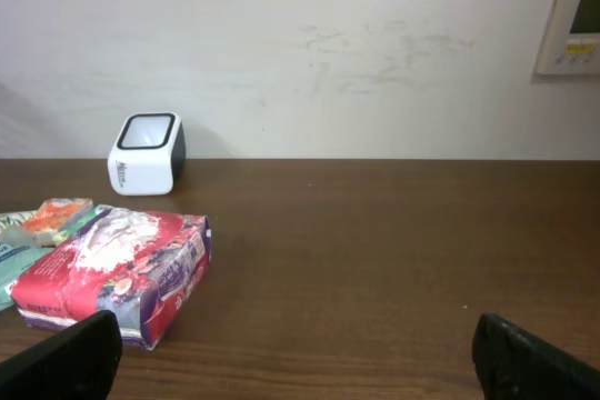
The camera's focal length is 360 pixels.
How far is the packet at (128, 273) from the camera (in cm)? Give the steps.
Physical size ≈ 12.9 cm
Edge pixels: (44, 257), (195, 286)
Size in pixels = sqrt((195 - 44)^2 + (286 - 257)^2) = 154 px
Distance from the camera = focal length * physical size / size in pixels = 360 * 12.9 / 154 = 30.2 cm
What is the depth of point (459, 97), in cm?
56.9
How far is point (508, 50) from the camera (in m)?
0.532
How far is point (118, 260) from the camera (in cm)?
29.9
